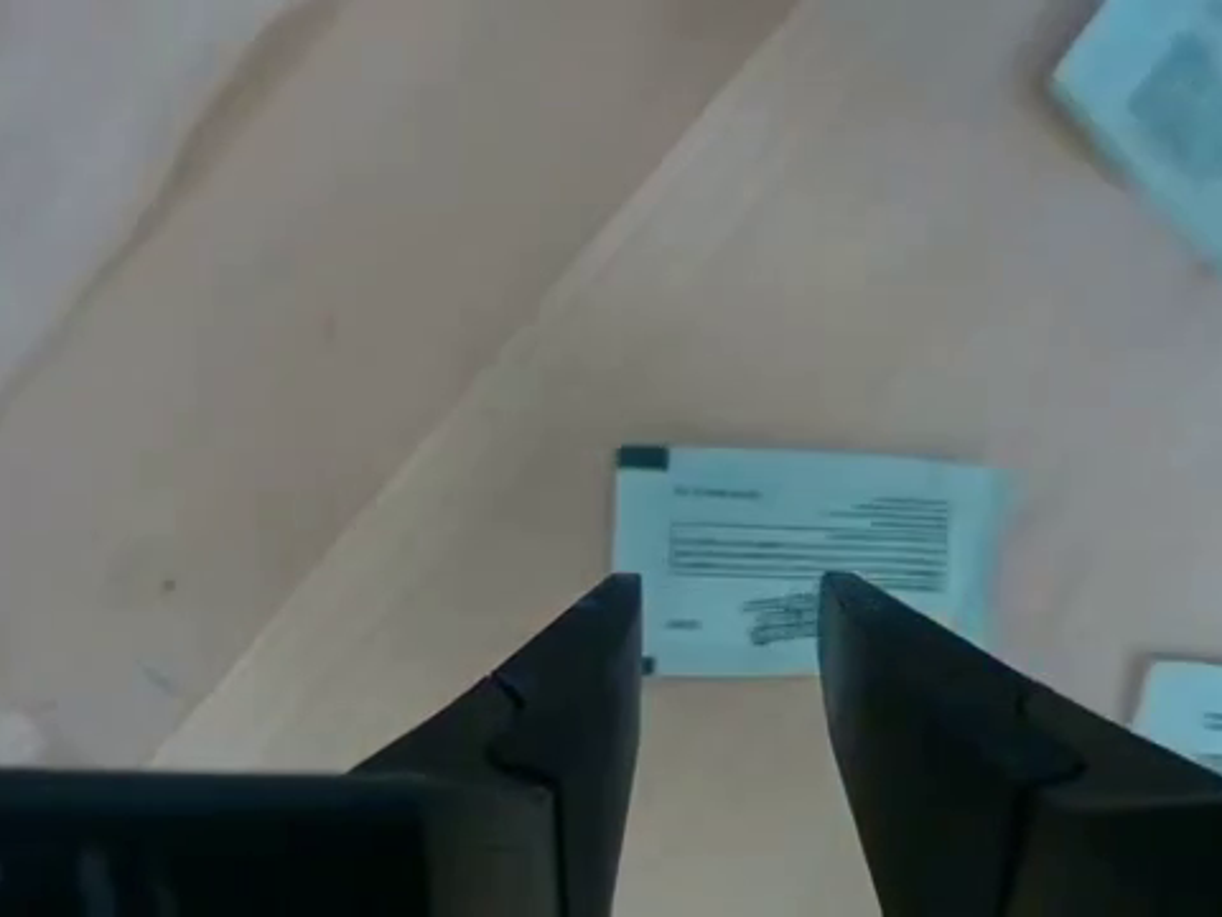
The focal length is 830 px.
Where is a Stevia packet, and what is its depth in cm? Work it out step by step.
Position in the image: (808, 554)
Opposite edges: (612, 559), (991, 571)
Apparent span = √((991 − 612)² + (571 − 559)²) = 379 px
Physical span ≈ 5.9 cm
Distance from the camera = focal length × physical span / apparent span = 830 × 5.9 / 379 = 12.9 cm
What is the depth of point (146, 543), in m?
0.12
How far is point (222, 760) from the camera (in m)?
0.12
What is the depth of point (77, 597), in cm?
11.6
